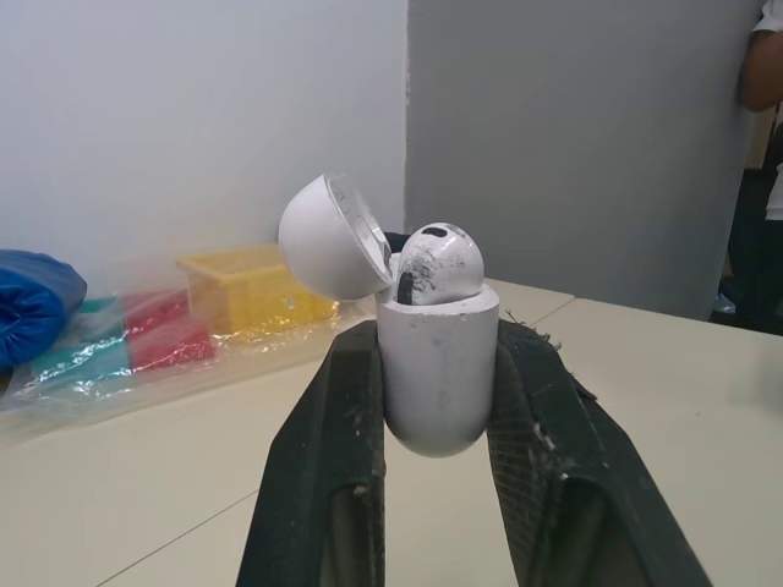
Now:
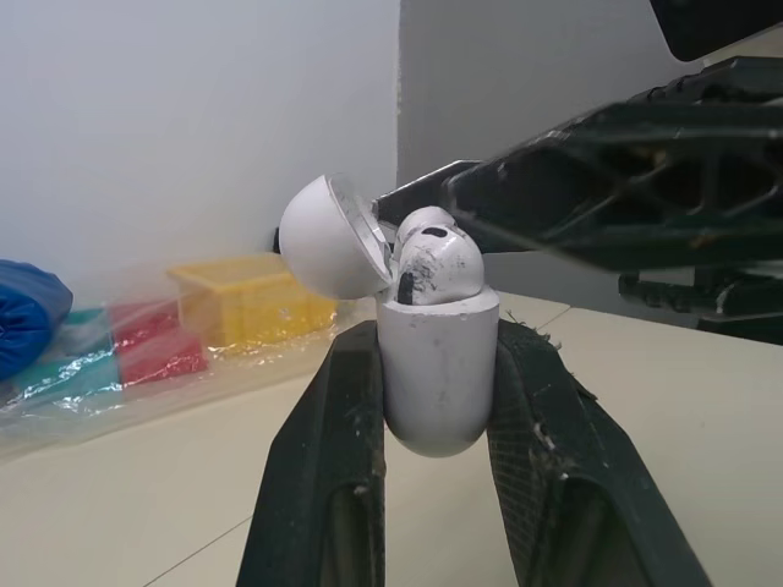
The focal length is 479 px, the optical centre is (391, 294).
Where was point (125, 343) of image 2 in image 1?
[135, 330]
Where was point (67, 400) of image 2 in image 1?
[80, 384]
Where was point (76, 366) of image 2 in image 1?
[88, 352]
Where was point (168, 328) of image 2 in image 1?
[176, 316]
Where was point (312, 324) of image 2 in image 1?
[315, 313]
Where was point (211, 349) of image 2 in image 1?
[216, 336]
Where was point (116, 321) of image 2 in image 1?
[127, 309]
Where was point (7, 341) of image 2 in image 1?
[24, 328]
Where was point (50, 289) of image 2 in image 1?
[65, 278]
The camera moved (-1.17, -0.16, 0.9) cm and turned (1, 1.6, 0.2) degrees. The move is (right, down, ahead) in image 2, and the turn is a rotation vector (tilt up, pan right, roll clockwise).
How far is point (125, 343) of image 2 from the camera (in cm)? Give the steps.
Match in image 1: (135, 330)
Lens distortion: small
Without the rotation = (135, 330) rotated by (-1, -1.6, -0.2) degrees = (117, 340)
Parallax in x = 117 - 125 = -8 px, too small to triangulate
Depth ≈ 42.6 cm
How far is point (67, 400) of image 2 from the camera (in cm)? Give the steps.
Match in image 1: (80, 384)
Lens distortion: small
Without the rotation = (80, 384) rotated by (-1, -1.6, -0.2) degrees = (60, 396)
Parallax in x = 60 - 67 = -7 px, too small to triangulate
Depth ≈ 36.3 cm
